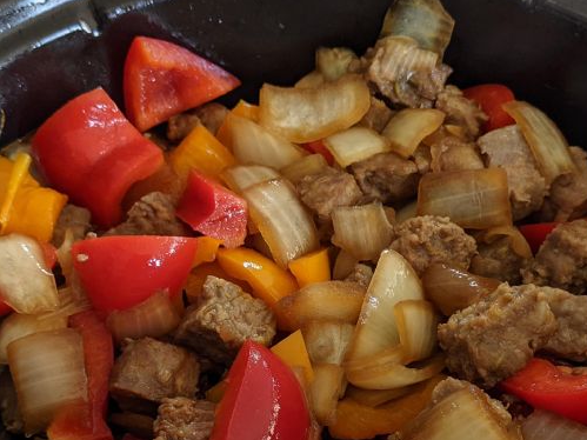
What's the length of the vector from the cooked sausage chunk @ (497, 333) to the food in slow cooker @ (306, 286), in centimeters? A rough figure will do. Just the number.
7

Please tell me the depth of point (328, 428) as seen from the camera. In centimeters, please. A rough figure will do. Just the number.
46

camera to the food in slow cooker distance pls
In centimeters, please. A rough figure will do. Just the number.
48

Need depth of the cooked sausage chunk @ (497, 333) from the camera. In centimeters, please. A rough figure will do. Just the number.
45

